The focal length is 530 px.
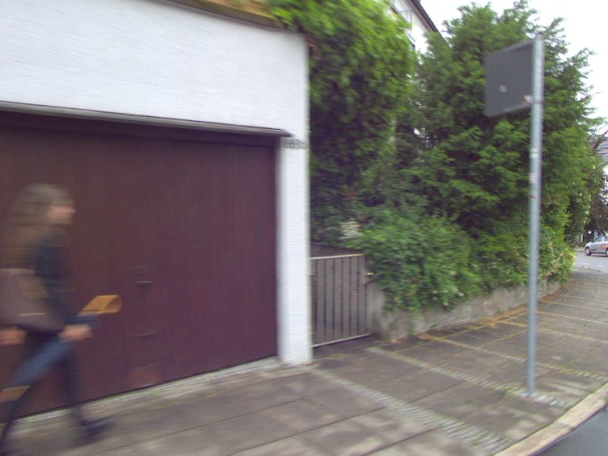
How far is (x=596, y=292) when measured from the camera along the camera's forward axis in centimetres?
1318

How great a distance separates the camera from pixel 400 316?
665 centimetres

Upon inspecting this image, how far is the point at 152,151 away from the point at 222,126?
2.07 feet

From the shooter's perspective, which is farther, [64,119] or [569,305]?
[569,305]

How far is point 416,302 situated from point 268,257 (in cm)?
248

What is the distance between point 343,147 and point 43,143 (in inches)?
160

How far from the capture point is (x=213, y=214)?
4957 millimetres

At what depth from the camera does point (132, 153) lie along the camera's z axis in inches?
175

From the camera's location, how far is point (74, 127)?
4054mm

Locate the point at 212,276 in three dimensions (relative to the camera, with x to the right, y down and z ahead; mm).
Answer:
(-854, 440, 4977)

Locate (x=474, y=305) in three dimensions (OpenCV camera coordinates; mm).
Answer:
(2719, 1183, 8448)

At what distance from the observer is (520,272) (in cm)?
935

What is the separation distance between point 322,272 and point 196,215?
1.89m

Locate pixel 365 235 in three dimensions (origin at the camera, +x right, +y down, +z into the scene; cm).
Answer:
(77, 9, 668)

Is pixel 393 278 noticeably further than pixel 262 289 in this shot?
Yes

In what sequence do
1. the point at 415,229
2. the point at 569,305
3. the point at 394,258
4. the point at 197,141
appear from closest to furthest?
the point at 197,141 → the point at 394,258 → the point at 415,229 → the point at 569,305

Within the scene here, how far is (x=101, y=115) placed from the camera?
4027mm

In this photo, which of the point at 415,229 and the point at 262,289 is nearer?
the point at 262,289

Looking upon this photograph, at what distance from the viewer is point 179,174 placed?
4.72m

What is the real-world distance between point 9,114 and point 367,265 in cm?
430

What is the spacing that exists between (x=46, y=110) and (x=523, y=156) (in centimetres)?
682

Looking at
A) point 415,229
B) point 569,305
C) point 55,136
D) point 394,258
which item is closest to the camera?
point 55,136

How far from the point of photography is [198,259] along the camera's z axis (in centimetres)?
485
